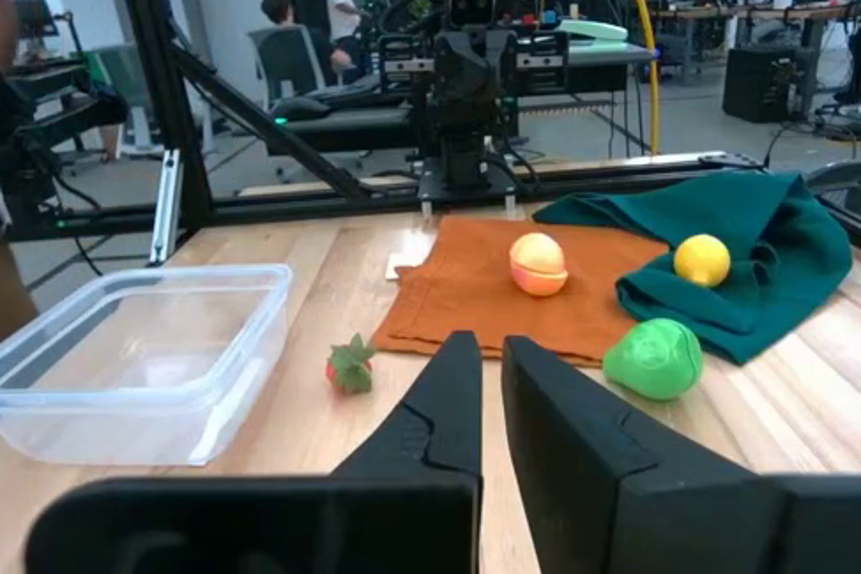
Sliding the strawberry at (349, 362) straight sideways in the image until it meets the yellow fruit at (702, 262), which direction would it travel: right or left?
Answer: right
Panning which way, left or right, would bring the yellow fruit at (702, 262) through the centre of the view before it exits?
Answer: right
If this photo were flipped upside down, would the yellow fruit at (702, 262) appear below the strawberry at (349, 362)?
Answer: yes
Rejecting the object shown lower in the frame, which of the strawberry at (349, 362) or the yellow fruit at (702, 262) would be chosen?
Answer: the yellow fruit
